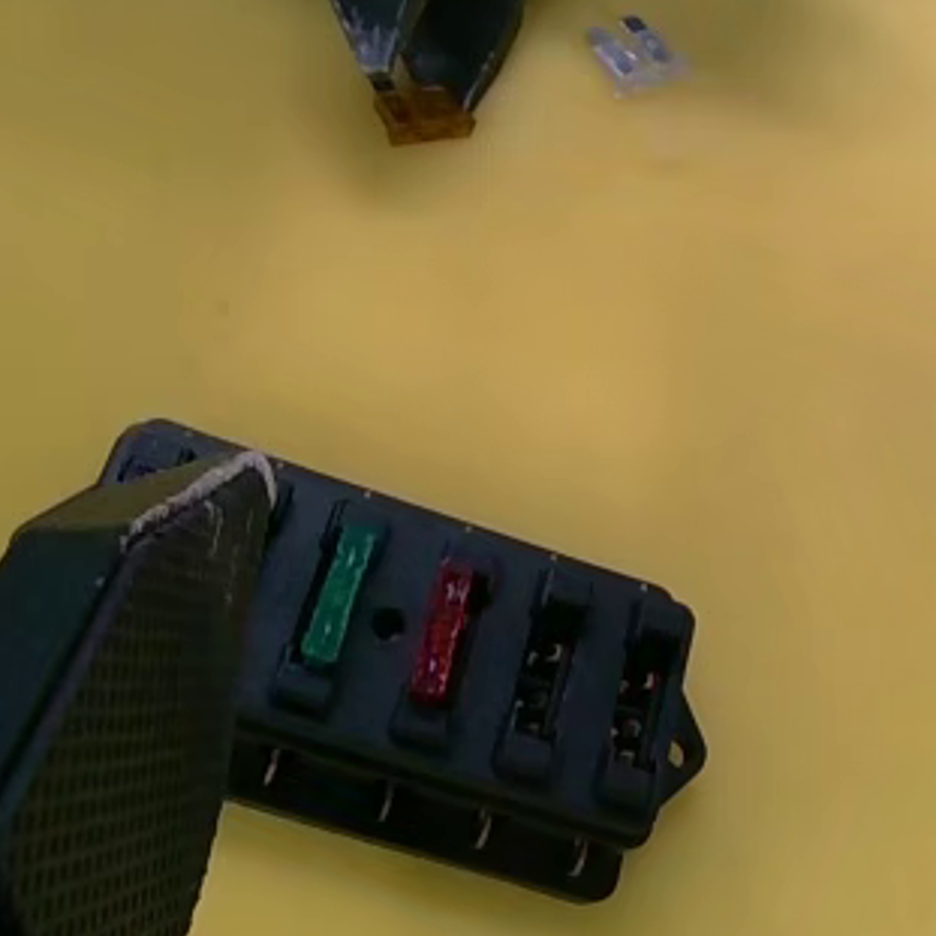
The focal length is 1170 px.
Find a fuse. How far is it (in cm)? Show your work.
Position in the image: (320, 645)
Opposite edges: (314, 665), (361, 528)
Size in pixels = √((361 - 314)² + (665 - 528)²) = 145 px
True size ≈ 2.1 cm
Depth = focal length × true size / size in pixels = 1170 × 2.1 / 145 = 16.9 cm
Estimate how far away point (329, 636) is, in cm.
16.2
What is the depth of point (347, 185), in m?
0.224
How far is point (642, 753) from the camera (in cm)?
16.9
